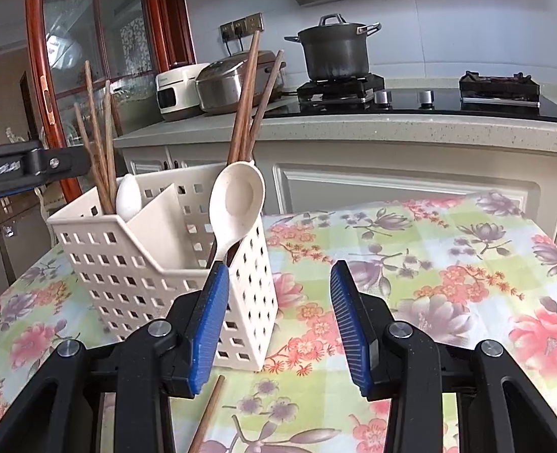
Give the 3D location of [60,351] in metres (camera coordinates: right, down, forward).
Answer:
(-0.060, 0.037, 0.066)

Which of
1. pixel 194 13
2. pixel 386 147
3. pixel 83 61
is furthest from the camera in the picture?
pixel 194 13

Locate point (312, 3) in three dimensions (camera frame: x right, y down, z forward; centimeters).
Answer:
(12.6, -81.7, 93.5)

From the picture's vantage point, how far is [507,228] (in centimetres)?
32.9

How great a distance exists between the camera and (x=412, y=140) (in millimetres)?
522

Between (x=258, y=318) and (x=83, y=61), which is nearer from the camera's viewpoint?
(x=258, y=318)

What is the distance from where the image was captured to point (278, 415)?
19.5 centimetres

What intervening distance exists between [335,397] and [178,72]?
128.4cm

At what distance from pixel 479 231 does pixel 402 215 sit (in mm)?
114

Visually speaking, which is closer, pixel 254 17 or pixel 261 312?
pixel 261 312

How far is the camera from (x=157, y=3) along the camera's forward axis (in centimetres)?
127.5

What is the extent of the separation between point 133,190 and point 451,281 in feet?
1.02

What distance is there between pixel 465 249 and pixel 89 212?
389 millimetres

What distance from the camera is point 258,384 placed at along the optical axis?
223 millimetres

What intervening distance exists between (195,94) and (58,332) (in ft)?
3.67

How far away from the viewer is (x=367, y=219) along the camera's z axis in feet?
1.38

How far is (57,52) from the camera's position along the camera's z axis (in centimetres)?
98.2

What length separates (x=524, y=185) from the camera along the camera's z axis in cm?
44.6

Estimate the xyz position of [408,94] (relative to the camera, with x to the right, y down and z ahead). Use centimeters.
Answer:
(36.1, -35.6, 74.7)

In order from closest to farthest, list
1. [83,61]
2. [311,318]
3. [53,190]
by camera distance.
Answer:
[311,318] < [83,61] < [53,190]

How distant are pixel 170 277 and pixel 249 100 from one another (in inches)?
5.21

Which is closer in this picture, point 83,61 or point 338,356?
point 338,356

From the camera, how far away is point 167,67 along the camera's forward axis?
4.777 feet
